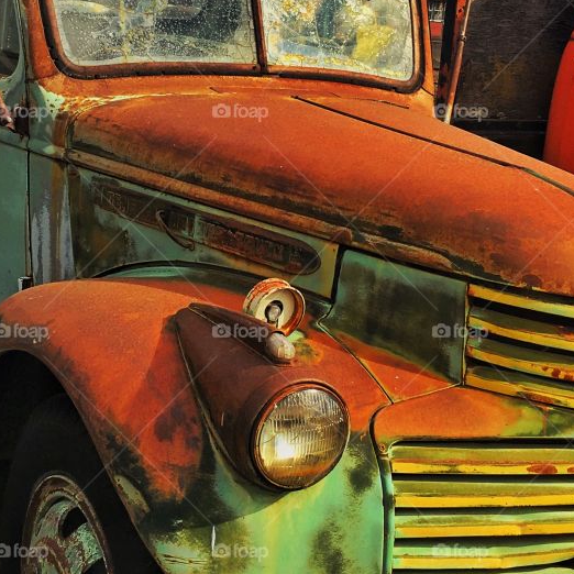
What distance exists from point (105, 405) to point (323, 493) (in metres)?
0.46

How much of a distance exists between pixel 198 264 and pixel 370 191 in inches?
21.2

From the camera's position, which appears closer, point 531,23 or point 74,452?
point 74,452

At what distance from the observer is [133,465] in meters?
2.02

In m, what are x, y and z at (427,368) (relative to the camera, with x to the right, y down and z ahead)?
(0.29, 0.17, 2.29)

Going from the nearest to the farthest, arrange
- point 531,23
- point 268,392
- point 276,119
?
point 268,392
point 276,119
point 531,23

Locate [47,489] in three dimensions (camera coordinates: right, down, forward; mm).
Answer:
(-537, 456, 2401)

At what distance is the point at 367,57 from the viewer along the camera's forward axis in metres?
3.54

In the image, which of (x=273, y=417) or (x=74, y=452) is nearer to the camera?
(x=273, y=417)

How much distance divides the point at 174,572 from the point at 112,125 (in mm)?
1409

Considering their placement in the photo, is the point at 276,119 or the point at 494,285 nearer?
the point at 494,285

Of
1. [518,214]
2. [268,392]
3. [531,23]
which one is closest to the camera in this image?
[268,392]

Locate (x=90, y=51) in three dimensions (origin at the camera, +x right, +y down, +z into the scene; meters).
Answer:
(-0.57, -0.69, 3.14)

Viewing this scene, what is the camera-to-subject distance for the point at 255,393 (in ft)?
6.31

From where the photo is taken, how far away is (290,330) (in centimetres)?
226

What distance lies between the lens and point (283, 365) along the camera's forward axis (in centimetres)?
200

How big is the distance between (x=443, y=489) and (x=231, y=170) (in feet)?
3.23

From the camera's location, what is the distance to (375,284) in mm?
2377

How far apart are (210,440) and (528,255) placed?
74 cm

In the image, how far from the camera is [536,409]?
2.21 m

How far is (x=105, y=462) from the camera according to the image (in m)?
2.05

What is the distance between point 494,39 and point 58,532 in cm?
336

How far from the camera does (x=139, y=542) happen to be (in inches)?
82.3
